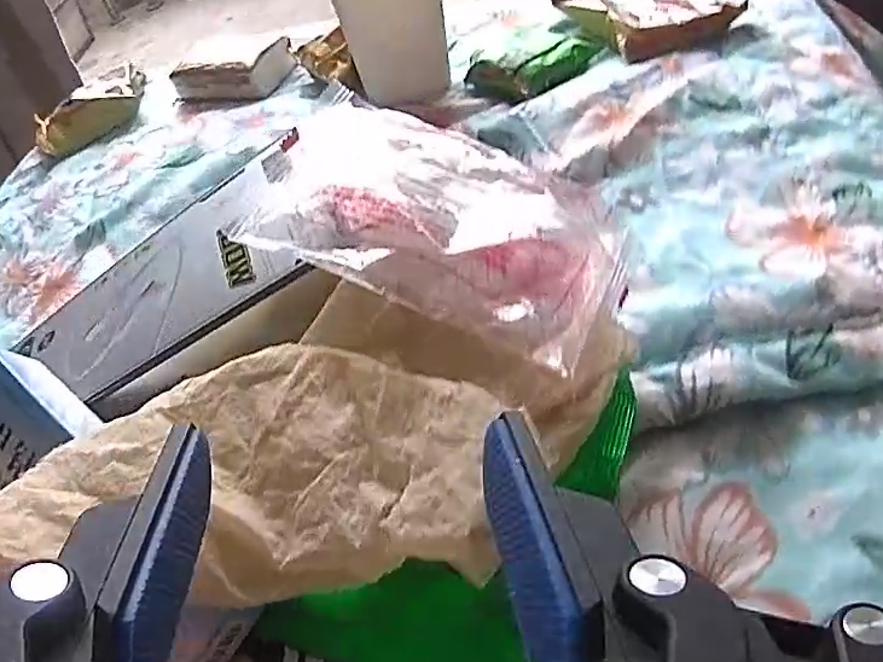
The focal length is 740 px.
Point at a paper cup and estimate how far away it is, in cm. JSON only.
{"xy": [384, 15], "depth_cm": 40.1}
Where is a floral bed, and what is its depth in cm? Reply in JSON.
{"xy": [807, 234], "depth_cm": 26.6}
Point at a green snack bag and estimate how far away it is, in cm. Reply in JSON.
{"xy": [447, 619], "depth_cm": 18.7}
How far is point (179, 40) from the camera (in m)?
2.071
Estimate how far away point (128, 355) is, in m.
0.266
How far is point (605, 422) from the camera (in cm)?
20.6
